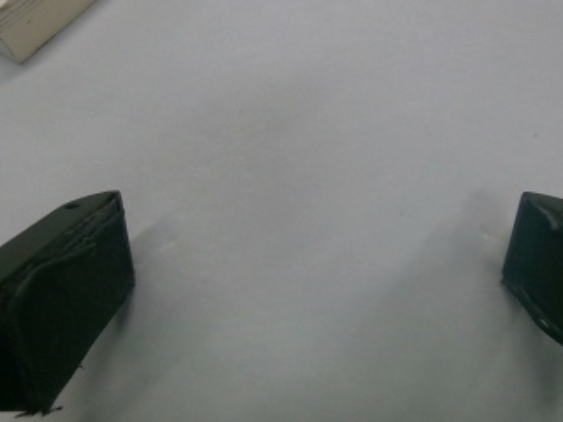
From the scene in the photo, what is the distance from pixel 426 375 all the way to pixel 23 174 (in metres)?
0.118

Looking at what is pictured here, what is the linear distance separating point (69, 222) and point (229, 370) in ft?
0.153

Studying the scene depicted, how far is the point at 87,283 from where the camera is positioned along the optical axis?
0.071 m

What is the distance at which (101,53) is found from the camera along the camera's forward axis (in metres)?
0.125

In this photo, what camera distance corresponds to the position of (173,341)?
0.296 feet

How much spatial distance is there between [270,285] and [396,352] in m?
0.034

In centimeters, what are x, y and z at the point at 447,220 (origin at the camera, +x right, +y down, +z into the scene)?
(4.5, 0.3, 10.1)

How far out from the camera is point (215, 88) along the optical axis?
119 mm

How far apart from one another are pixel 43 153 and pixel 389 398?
112 mm

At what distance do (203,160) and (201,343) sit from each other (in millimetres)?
49

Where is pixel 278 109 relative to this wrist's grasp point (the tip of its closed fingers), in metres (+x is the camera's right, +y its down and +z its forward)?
(-0.014, -0.033, 0.004)

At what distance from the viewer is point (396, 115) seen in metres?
0.114

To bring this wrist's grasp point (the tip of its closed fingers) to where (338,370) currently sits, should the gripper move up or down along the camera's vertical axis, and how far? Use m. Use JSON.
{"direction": "down", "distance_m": 0.034}

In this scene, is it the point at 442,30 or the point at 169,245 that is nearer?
the point at 169,245

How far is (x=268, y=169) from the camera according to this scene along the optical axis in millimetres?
108

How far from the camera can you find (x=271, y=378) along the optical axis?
3.41 inches

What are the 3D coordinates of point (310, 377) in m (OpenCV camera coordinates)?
(0.007, 0.038, 0.086)

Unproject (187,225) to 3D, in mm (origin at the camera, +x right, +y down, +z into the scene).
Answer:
(-25, 4, 101)

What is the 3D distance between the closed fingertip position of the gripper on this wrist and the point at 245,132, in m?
0.035

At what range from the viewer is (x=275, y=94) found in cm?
11.8

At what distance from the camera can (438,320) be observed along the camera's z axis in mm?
91

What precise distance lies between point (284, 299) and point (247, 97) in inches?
2.45

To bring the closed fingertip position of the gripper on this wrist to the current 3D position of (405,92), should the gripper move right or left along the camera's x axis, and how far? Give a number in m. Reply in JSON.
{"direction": "right", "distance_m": 0.025}

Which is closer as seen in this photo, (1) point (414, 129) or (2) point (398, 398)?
(2) point (398, 398)
